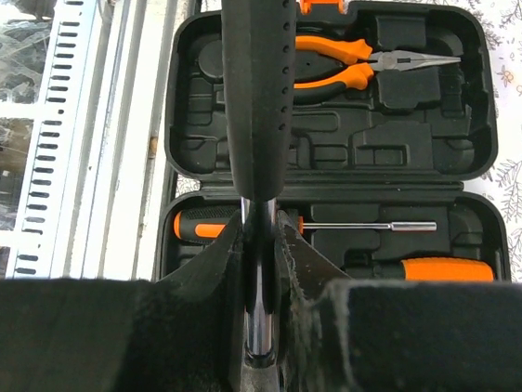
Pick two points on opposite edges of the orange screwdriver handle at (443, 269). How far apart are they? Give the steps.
Physical span ~ 6.2 cm
Endpoints: (404, 269), (491, 269)
Span in the image = 491 - 404 = 87 px
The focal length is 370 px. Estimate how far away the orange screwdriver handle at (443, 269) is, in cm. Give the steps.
Distance = focal length * physical span / span in the image = 370 * 6.2 / 87 = 26.4 cm
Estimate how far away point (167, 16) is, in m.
0.34
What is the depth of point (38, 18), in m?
0.35
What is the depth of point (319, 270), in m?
0.08
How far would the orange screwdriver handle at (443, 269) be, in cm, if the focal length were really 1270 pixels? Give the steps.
Distance = focal length * physical span / span in the image = 1270 * 6.2 / 87 = 90.5 cm
